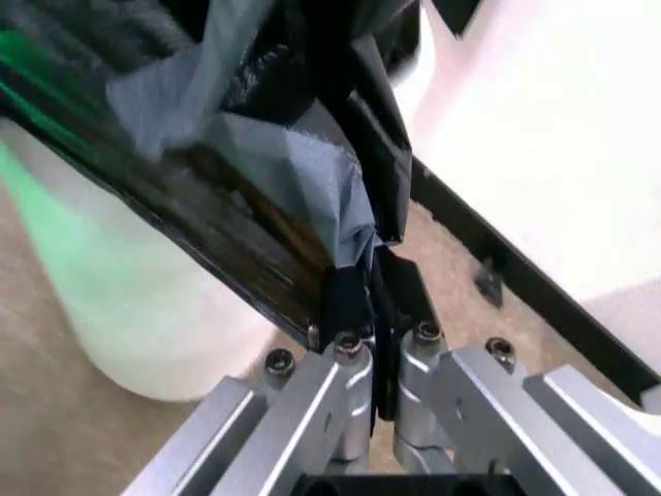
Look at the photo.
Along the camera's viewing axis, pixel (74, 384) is 0.29 m out.
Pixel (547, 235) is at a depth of 0.50 m.
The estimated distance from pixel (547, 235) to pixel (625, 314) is 0.15 m.
